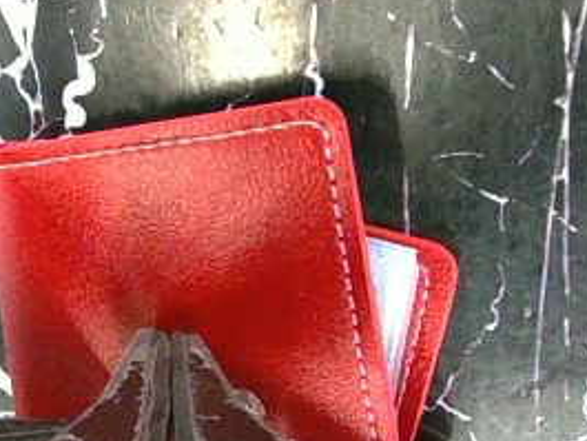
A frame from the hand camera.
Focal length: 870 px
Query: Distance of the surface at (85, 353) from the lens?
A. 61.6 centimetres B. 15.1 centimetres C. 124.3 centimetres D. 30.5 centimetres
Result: B
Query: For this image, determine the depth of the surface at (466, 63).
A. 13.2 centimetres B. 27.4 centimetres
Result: A
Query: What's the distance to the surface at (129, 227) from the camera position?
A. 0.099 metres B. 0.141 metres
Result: B
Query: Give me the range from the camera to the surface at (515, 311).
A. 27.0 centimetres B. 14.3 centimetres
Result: B
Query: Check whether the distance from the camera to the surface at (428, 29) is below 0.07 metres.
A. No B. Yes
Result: A
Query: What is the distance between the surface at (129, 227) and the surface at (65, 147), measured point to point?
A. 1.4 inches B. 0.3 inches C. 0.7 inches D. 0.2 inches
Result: C
